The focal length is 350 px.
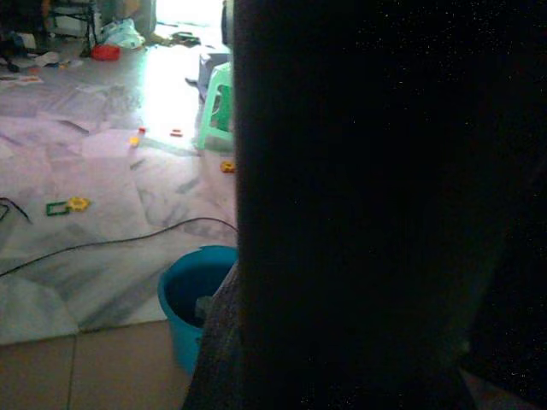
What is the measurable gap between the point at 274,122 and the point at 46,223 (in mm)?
1323

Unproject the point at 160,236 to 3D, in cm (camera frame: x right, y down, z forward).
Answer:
(-39.2, 11.4, 118.7)

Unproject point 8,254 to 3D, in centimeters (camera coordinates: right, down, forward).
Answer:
(-77.9, 14.9, 100.9)

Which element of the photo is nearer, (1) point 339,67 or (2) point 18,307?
(1) point 339,67

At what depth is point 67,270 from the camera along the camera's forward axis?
100.2 cm

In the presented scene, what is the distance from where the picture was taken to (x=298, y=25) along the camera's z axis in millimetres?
46

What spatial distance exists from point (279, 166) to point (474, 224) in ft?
0.107

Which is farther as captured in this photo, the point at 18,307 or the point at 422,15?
the point at 18,307

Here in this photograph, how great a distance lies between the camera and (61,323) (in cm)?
87.8

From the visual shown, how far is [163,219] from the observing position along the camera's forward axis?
4.124 feet

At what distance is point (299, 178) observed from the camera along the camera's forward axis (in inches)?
2.05

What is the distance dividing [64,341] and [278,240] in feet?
3.287

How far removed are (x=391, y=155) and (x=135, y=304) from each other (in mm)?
1031

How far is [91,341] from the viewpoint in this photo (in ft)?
2.816

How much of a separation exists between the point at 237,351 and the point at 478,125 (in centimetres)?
5.4

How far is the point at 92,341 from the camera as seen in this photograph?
859 mm

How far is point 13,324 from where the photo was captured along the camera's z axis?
857 millimetres

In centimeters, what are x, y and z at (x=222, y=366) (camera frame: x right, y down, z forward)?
(-1.0, 3.0, 6.3)

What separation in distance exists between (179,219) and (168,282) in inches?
20.32

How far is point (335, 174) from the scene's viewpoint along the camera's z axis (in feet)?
0.169

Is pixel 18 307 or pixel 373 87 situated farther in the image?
pixel 18 307
